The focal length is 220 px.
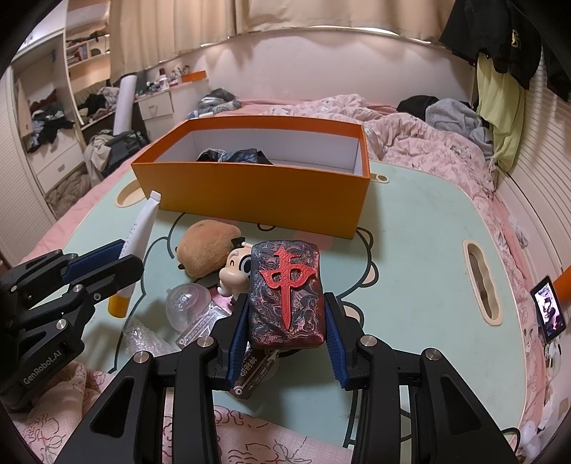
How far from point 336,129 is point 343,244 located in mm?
142

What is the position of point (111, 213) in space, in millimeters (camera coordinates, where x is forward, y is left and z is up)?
(239, 248, 42)

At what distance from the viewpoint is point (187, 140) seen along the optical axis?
27.0cm

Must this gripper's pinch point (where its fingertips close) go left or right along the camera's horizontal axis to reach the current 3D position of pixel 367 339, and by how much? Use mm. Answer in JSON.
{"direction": "right", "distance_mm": 31}

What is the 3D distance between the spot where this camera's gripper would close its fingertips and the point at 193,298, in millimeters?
70

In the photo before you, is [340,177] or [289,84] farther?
[289,84]

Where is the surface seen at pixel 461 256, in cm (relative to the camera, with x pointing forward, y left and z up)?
(17.7, -18.6, -1.5)

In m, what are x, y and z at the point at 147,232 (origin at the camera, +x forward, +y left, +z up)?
(0.122, 0.089, 0.007)

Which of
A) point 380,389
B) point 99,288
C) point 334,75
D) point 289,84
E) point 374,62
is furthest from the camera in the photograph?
point 289,84

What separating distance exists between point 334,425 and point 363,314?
3.27 inches

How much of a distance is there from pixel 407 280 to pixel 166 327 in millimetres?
200

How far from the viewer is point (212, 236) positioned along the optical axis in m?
0.159

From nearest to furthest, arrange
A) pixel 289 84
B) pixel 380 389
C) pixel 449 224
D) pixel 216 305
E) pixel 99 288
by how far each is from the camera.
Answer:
pixel 380 389 < pixel 99 288 < pixel 216 305 < pixel 449 224 < pixel 289 84

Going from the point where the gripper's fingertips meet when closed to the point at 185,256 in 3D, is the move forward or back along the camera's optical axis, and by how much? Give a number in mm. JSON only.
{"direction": "forward", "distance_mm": 24}

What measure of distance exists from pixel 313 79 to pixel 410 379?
1.514 m

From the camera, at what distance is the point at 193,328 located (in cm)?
12.4

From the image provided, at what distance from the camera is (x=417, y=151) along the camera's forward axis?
26.48 inches

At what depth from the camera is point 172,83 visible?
1.068 m

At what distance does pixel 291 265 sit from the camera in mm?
111

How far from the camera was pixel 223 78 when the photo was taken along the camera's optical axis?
1.245 meters

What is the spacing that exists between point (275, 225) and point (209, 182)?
0.072 metres

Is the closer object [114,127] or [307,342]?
[307,342]

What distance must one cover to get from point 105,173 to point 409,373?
6.416 ft

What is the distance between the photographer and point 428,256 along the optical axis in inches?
7.08

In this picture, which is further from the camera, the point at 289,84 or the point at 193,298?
the point at 289,84

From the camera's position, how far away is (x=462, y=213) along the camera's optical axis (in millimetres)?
221

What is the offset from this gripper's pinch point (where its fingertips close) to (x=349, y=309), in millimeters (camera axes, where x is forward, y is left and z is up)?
(23, -46, -13)
